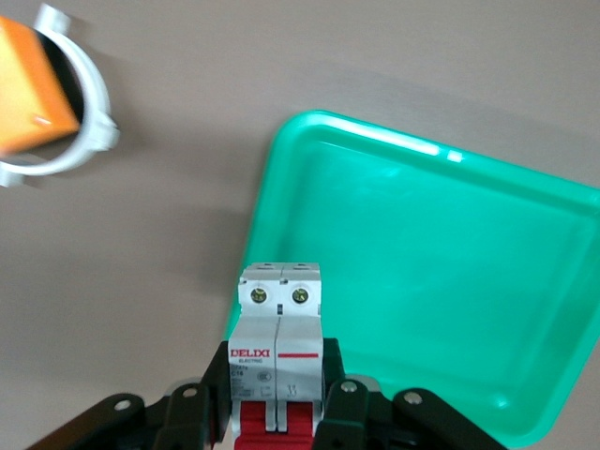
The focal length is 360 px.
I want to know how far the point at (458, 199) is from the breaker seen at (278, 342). 9.8 in
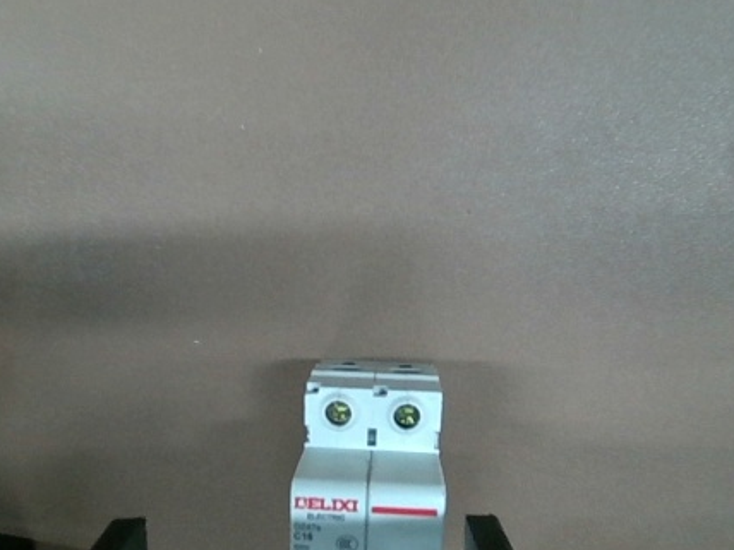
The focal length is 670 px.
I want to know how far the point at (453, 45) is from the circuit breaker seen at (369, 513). 5.3 in
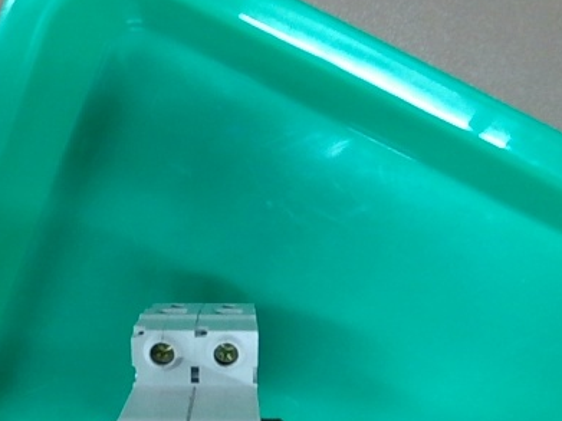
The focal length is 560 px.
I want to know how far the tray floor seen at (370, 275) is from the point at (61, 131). 4.7 in
